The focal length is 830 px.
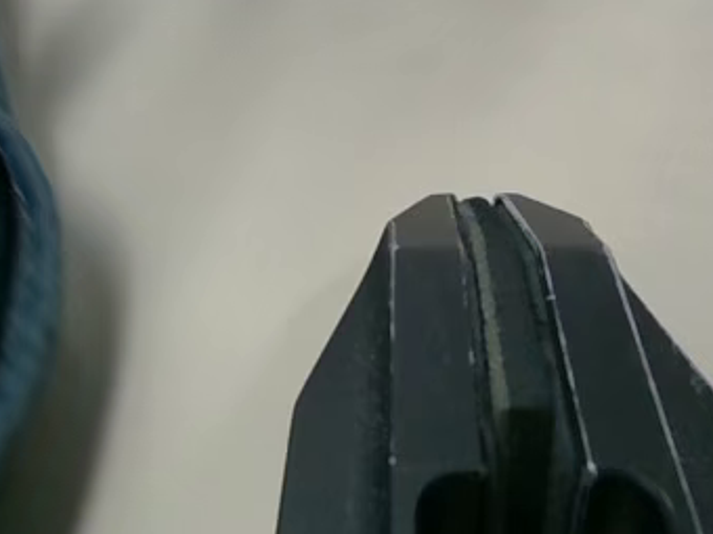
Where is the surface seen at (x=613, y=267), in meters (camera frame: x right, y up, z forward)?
(0.023, 0.000, 0.072)

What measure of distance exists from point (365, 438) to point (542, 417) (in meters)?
0.013

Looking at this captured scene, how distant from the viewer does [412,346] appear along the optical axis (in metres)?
0.063

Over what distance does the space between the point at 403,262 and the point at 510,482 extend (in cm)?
2.0

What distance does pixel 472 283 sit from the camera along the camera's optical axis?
0.227 ft

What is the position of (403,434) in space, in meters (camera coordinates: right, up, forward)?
(0.003, -0.012, 0.058)

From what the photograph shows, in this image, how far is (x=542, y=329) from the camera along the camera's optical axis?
2.61 inches

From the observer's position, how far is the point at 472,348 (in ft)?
0.206

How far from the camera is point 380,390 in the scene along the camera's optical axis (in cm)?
6.3

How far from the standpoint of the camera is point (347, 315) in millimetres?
70

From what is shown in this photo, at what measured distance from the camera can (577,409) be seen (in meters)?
0.060

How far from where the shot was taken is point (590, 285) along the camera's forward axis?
0.069 metres

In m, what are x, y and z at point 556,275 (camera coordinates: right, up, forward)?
(0.017, -0.001, 0.069)

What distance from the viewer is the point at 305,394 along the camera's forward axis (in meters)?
0.065
